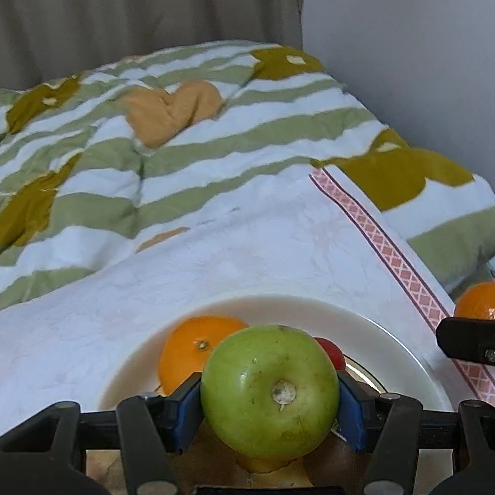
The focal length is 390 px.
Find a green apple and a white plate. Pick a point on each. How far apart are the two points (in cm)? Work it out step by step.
Green apple: at (270, 395), depth ≈ 12.3 cm
White plate: at (361, 339), depth ≈ 22.7 cm
Difference in the image plane ≈ 5.5 cm
Depth difference = 22.7 - 12.3 = 10.4 cm
Distance = √(difference in the image plane² + depth difference²) = √(5.5² + 10.4²) = 11.8 cm
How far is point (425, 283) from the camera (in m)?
0.272
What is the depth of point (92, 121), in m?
0.716
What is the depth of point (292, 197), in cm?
33.7
